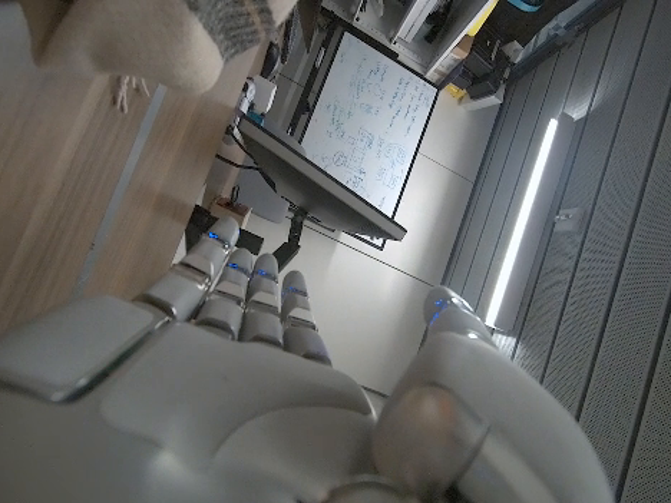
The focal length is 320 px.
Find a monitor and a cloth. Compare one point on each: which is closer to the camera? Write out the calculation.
Monitor: pixel (307, 184), depth: about 63.6 cm
Cloth: pixel (149, 35), depth: about 12.4 cm
Depths: 12.4 < 63.6
Closer: cloth
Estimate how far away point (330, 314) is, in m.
2.33
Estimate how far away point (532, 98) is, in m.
2.43
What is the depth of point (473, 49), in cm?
219.8
